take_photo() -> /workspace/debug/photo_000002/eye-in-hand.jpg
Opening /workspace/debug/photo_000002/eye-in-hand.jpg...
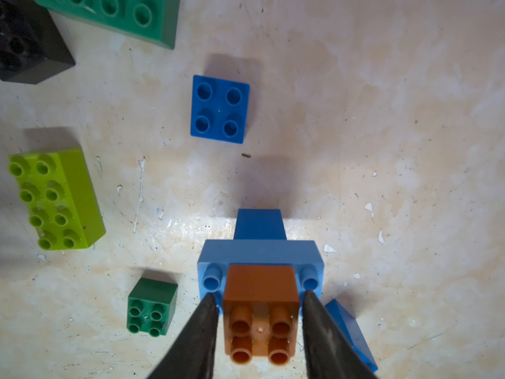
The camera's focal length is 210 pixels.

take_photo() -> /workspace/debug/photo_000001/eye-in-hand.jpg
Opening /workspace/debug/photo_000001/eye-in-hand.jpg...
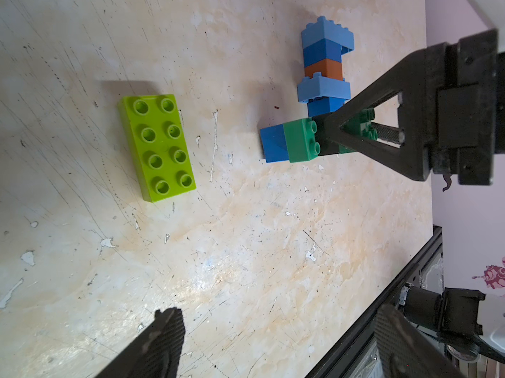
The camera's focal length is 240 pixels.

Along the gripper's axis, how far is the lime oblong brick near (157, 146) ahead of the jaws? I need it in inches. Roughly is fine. 3 inches
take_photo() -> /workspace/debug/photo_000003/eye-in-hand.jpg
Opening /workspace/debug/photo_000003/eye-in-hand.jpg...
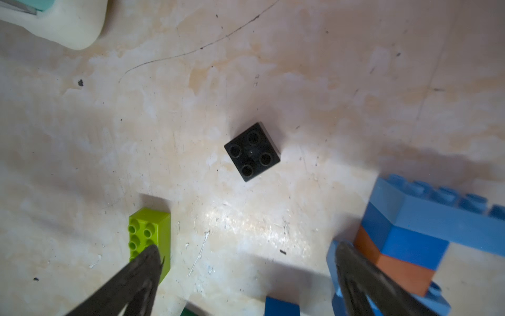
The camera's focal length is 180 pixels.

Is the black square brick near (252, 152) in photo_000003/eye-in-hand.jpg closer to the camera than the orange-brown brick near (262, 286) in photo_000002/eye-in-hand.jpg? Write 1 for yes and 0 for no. 0
